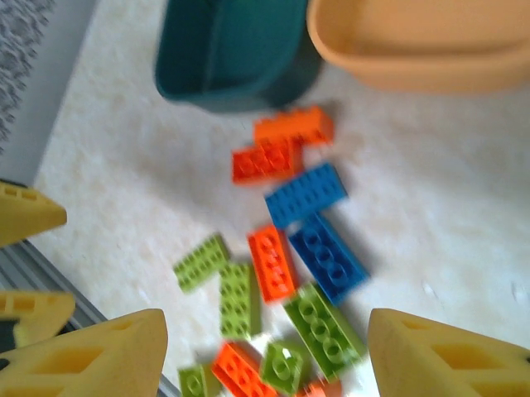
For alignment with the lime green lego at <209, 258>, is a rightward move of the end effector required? no
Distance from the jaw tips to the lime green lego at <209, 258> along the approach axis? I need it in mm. 195 millimetres
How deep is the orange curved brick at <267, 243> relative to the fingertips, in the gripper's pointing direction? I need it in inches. 7.0 inches
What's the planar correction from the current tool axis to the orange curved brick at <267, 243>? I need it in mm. right 3 millimetres, down 87 millimetres
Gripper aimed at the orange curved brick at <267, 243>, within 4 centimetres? no
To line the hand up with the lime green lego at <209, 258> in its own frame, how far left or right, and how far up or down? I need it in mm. left 55 millimetres, down 116 millimetres
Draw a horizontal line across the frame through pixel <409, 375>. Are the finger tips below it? no
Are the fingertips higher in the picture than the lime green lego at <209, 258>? no
